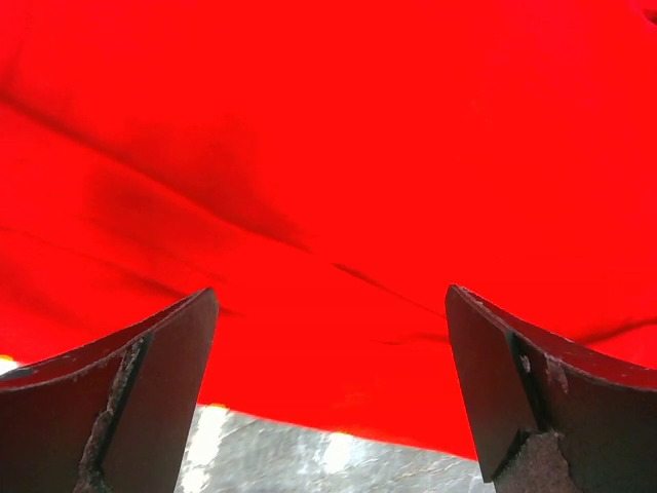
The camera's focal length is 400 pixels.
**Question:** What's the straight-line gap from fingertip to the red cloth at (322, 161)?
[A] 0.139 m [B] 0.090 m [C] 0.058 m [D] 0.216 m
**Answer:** [B]

